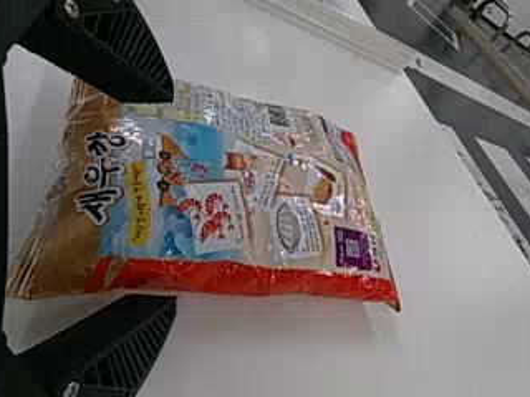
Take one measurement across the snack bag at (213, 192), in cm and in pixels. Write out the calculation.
Actual span: about 18.6 cm
Endpoints: (51, 187), (366, 197)
Apparent span = sqrt((366 - 51)^2 + (197 - 187)^2) = 315 px
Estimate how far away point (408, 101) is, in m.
0.58
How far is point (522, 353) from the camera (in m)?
0.33
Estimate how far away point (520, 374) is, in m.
0.31
